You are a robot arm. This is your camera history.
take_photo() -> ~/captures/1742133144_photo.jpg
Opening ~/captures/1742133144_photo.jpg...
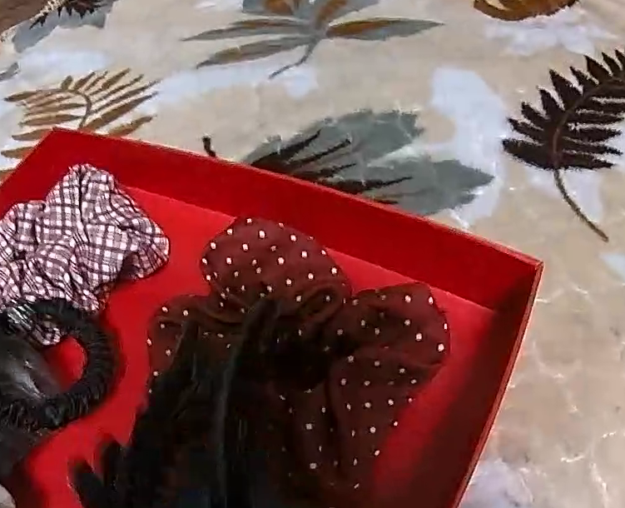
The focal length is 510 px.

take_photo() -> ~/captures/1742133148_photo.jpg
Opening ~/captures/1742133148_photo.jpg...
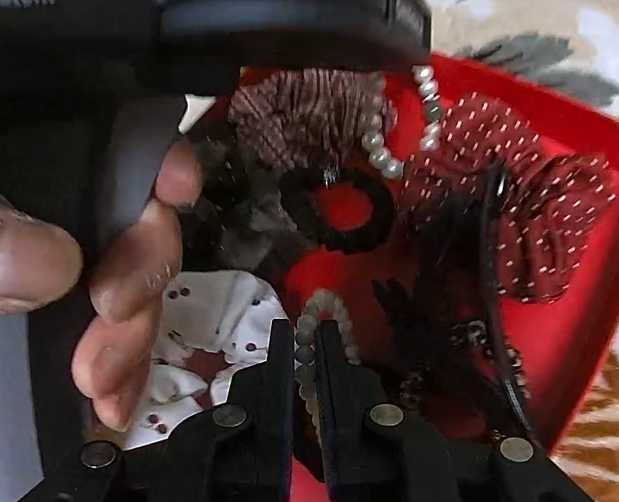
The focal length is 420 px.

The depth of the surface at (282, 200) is 0.189 meters.
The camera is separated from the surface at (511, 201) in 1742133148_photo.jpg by 0.156 meters.
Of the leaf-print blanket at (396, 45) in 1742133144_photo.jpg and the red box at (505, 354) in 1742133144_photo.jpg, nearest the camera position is the red box.
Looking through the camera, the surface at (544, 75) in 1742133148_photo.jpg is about 0.213 meters away.
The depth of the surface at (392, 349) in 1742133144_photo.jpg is 0.145 meters.
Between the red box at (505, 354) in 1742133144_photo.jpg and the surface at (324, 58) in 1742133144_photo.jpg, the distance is 0.217 meters.
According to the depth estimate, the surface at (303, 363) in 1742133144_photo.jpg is 0.145 meters from the camera.
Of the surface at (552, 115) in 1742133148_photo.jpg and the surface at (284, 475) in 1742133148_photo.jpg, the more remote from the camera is the surface at (552, 115) in 1742133148_photo.jpg.
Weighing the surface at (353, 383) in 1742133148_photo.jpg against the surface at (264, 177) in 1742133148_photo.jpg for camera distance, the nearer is the surface at (353, 383) in 1742133148_photo.jpg.
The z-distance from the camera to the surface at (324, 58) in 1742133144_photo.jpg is 0.300 meters.
